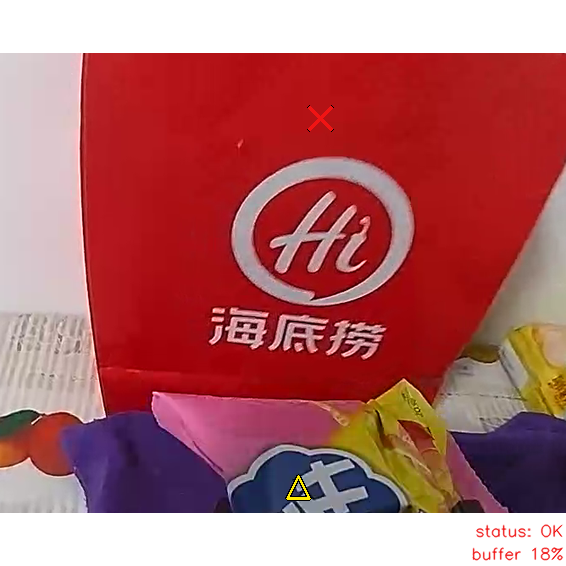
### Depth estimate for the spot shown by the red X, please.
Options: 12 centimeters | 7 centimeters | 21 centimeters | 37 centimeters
21 centimeters

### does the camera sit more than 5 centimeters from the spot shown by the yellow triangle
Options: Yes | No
Yes

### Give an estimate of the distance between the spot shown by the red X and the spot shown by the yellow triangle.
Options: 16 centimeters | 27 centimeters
16 centimeters

